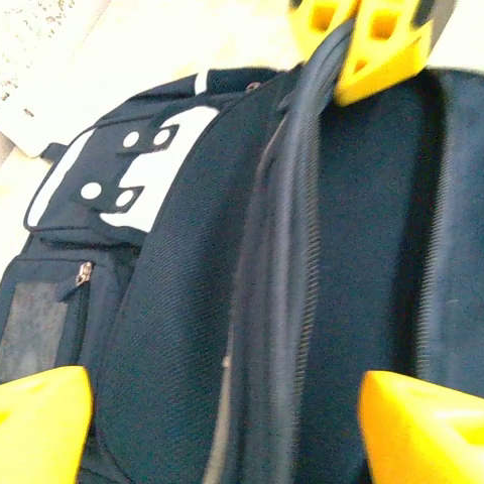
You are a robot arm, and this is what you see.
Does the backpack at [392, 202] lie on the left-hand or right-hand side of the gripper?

right

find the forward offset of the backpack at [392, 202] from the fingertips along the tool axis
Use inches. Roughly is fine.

4

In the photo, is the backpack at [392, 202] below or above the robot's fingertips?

above

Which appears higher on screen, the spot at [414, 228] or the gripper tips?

the spot at [414, 228]

